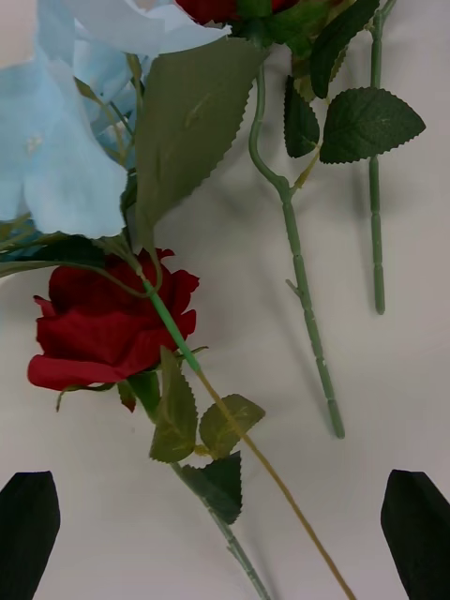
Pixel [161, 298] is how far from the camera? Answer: 182 millimetres
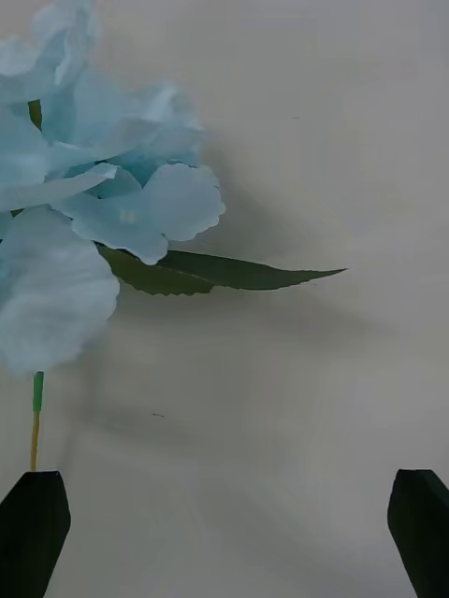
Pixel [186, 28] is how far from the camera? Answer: 177 millimetres
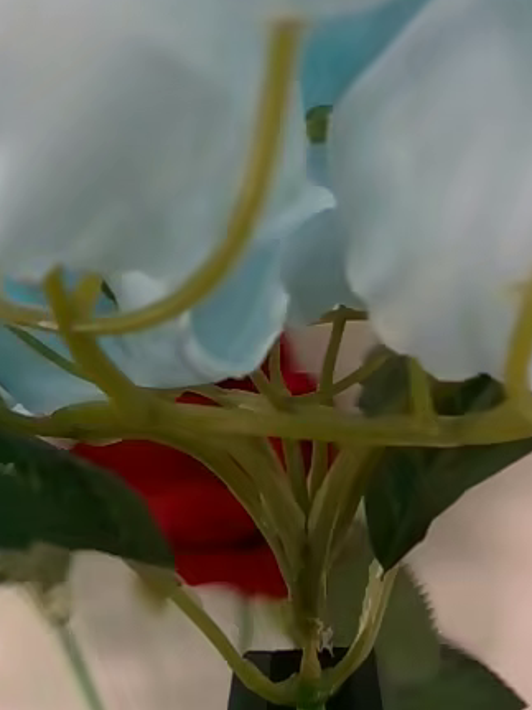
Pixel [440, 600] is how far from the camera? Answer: 198 millimetres
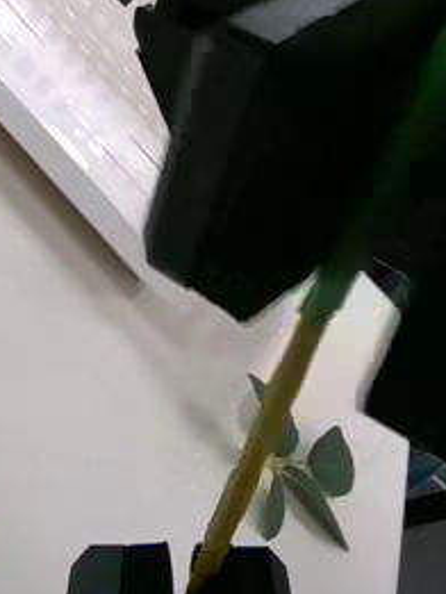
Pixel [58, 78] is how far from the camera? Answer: 690 millimetres
